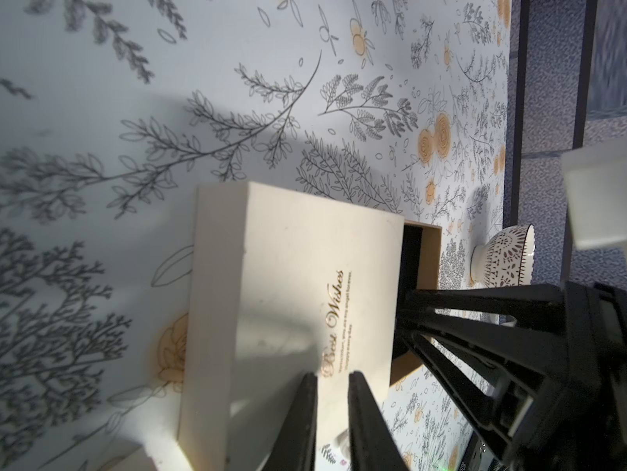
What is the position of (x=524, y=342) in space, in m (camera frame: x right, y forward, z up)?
(0.093, 0.111, -0.044)

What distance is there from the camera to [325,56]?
0.445ft

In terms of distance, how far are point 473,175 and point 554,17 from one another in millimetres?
339

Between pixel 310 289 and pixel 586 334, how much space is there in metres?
0.123

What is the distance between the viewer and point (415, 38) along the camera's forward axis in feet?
0.645

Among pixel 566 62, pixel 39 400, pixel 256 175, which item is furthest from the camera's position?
pixel 566 62

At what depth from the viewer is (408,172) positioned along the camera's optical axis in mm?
206

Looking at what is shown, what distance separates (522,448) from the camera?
115 mm

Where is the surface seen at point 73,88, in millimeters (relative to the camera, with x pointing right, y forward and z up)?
(-64, 74, 37)

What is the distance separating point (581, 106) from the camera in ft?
1.342

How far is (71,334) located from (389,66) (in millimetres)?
204

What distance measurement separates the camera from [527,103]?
0.461 metres

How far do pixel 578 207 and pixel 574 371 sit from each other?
0.060m

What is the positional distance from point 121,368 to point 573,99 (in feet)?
2.114

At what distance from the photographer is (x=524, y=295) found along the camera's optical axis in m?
0.136

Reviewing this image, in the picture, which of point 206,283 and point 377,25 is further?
point 377,25

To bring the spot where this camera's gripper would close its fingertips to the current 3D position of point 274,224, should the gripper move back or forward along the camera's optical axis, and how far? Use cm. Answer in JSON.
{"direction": "back", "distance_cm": 1.8}

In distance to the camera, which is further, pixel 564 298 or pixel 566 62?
pixel 566 62

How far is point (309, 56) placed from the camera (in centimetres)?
12.8

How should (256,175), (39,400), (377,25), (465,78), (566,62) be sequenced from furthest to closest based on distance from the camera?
(566,62), (465,78), (377,25), (256,175), (39,400)

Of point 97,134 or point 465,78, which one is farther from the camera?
point 465,78

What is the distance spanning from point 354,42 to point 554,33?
0.507 metres

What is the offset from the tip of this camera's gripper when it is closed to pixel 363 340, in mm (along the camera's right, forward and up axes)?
(16, 19, 7)

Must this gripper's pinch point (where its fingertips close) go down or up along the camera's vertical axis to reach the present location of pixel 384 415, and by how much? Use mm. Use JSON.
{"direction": "down", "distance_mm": 87}

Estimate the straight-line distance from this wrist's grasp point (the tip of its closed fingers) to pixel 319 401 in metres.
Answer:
0.009

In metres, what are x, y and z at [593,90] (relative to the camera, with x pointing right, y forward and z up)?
(0.449, 0.396, 0.218)

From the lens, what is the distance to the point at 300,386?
8.7cm
